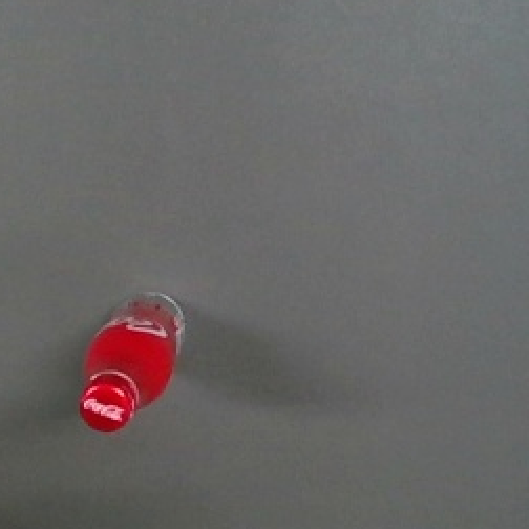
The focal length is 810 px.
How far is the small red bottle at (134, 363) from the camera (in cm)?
48.2
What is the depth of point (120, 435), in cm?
61.2
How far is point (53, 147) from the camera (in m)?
0.572
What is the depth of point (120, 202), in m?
0.578
